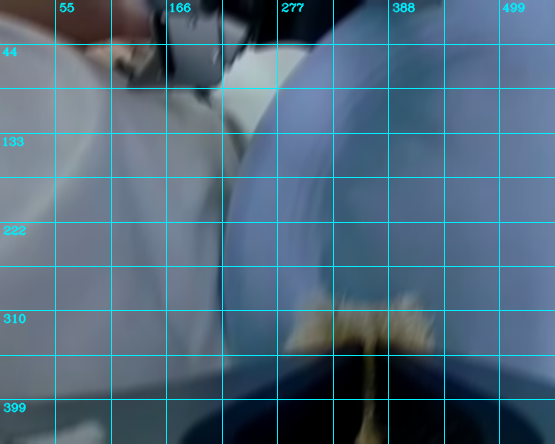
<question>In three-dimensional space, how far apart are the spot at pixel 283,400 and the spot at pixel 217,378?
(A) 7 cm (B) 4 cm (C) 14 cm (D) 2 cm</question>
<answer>D</answer>
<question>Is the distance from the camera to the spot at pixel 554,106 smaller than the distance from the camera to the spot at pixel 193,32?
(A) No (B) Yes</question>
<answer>B</answer>
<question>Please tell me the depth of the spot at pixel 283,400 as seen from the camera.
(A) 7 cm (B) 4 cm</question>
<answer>A</answer>
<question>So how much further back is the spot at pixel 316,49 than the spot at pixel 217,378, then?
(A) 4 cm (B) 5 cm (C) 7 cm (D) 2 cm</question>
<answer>C</answer>
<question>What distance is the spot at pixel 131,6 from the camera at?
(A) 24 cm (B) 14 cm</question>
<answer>B</answer>
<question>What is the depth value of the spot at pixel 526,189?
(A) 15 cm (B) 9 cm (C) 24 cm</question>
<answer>B</answer>
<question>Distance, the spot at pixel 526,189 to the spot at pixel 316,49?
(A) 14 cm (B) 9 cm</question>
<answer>A</answer>
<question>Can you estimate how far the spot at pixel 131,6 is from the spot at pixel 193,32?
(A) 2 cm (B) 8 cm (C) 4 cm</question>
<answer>C</answer>
